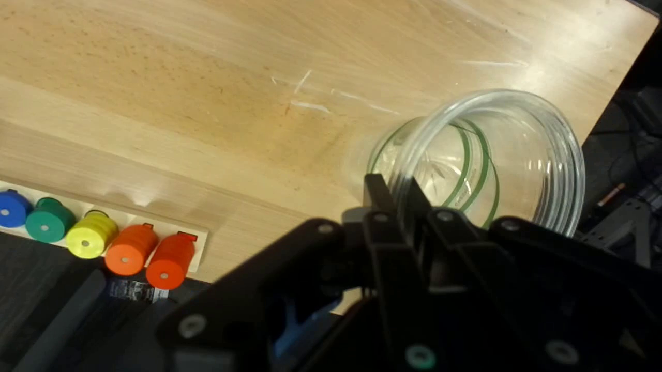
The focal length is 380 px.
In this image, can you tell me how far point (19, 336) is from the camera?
1.451 m

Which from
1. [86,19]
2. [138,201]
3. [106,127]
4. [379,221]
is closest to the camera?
[379,221]

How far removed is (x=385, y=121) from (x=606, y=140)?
4.919 feet

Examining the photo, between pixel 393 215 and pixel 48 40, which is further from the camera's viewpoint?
pixel 48 40

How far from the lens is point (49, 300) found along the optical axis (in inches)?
55.64

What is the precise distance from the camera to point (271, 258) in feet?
0.351

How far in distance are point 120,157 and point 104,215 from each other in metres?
0.064

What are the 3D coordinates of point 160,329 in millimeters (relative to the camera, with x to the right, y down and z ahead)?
(-37, 32, 81)

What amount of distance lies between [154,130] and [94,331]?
1483mm

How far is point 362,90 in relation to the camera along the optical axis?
39.1cm

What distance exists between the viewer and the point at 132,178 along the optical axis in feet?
1.306

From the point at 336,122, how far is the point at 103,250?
0.269 metres

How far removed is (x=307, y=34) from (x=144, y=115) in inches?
7.10

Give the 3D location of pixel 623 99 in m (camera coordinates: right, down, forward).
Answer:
(1.066, -0.305, 1.393)

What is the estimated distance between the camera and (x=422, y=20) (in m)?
0.373

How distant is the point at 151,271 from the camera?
0.369 m

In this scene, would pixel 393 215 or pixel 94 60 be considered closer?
pixel 393 215

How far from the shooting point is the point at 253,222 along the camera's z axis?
43.2cm

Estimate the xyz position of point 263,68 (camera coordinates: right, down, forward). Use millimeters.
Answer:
(-70, -112, 373)

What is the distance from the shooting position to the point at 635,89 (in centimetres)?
134.0

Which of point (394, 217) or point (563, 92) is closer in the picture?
point (394, 217)

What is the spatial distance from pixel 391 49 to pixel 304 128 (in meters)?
0.119

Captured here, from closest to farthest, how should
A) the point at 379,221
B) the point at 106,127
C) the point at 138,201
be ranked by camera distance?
1. the point at 379,221
2. the point at 106,127
3. the point at 138,201
